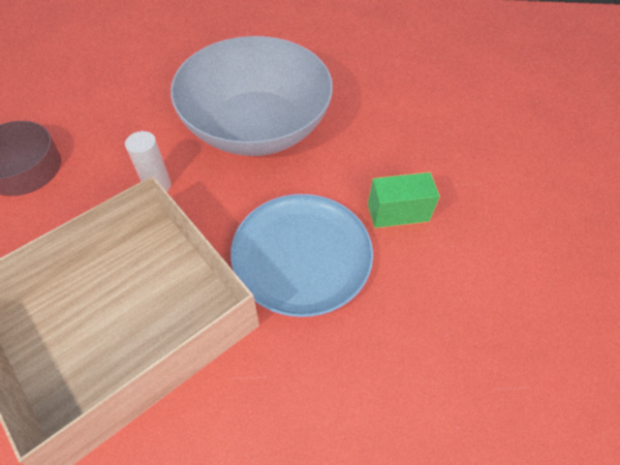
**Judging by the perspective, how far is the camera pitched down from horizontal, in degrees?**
~57 deg

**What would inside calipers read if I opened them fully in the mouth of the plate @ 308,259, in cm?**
~12.8 cm

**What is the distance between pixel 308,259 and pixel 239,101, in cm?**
~22.8 cm

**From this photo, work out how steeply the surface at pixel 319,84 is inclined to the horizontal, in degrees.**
~63 deg

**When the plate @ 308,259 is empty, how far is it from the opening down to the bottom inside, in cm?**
~1.2 cm

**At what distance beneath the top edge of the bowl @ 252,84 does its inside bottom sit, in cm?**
~5.2 cm

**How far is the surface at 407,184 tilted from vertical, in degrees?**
~90 deg

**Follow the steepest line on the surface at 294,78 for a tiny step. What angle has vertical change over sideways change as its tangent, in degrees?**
~52 deg

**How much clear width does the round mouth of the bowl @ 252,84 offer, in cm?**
~16.6 cm

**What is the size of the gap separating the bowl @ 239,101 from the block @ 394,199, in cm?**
~8.2 cm

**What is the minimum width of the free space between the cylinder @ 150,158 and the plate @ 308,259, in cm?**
~9.6 cm

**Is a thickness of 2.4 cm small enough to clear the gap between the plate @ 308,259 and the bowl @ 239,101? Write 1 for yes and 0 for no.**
1

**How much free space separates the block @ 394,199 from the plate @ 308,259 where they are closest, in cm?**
~1.4 cm

